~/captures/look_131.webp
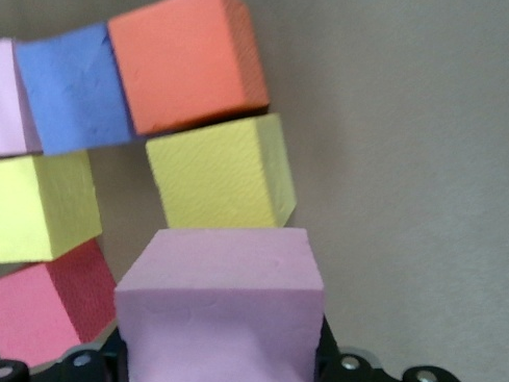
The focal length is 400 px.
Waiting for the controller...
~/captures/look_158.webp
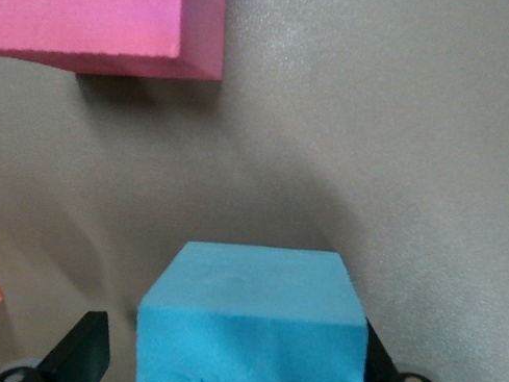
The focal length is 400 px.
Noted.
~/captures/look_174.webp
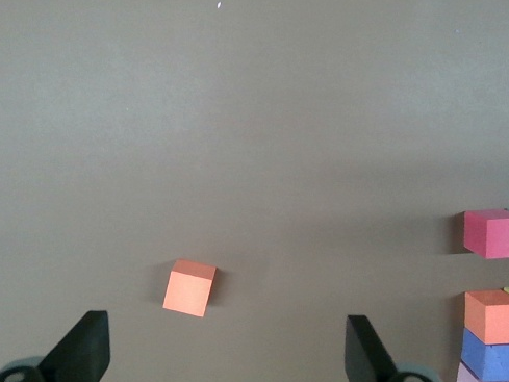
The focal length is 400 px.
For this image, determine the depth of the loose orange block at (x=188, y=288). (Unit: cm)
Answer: 59.6 centimetres.
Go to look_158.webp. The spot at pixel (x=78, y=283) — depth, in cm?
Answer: 17.2 centimetres.
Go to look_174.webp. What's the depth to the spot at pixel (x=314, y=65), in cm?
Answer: 60.4 centimetres.
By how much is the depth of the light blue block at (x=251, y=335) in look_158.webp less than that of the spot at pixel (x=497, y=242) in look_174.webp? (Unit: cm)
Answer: 47.5 centimetres.
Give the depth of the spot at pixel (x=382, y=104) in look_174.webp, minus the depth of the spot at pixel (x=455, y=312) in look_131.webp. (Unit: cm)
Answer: 36.5 centimetres.
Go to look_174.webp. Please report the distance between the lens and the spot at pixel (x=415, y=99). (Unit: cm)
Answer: 61.2 centimetres.
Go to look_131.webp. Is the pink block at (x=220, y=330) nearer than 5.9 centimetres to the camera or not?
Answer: No.
